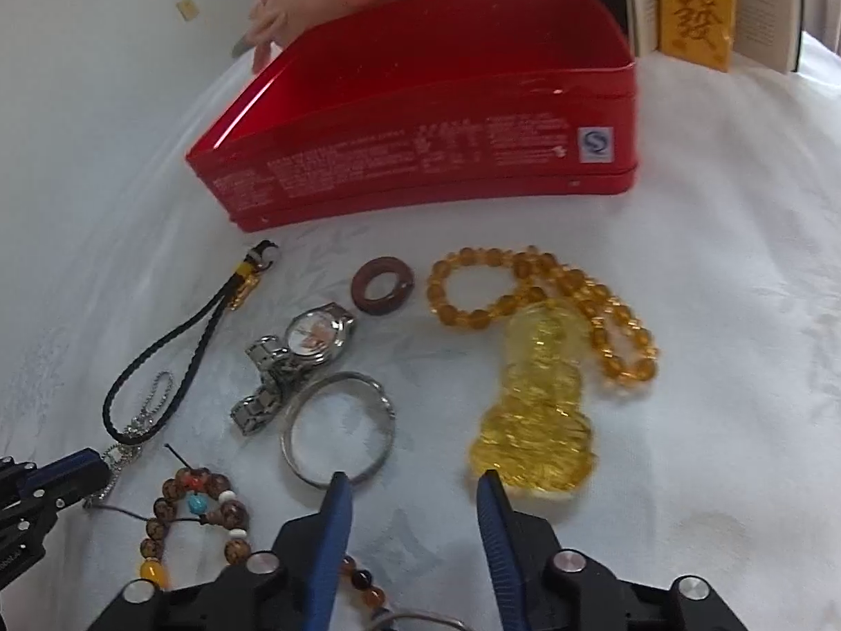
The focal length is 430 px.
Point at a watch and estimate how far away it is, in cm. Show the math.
Position in the image: (316, 337)
Opposite edges: (232, 410), (341, 306)
Size in pixels = sqrt((341 - 232)^2 + (410 - 306)^2) = 151 px
Actual size: about 6.9 cm
Distance = focal length * actual size / size in pixels = 430 * 6.9 / 151 = 19.6 cm
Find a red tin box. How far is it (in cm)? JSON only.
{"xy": [481, 90], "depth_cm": 14.7}
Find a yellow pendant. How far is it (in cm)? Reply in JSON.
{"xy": [535, 437], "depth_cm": 14.0}
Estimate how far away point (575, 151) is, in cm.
16.4
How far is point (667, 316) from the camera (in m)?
0.143
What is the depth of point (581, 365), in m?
0.146
